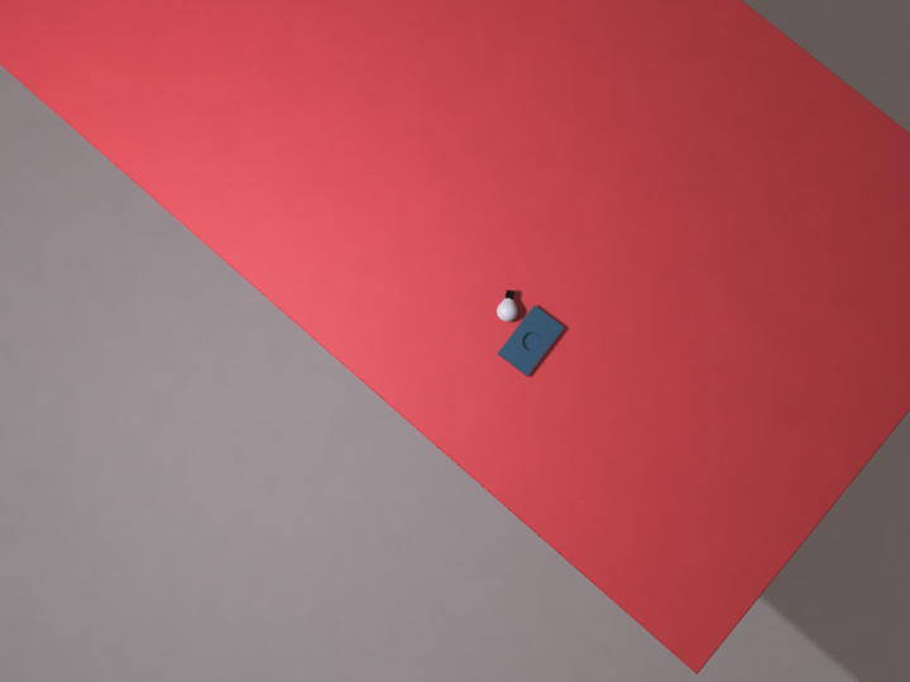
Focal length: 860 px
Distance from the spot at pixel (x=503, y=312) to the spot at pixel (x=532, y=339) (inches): 2 inches
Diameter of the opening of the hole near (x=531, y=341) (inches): 1 inch
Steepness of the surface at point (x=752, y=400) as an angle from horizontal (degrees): 0°
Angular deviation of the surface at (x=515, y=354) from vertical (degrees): 89°
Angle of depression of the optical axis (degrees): 83°
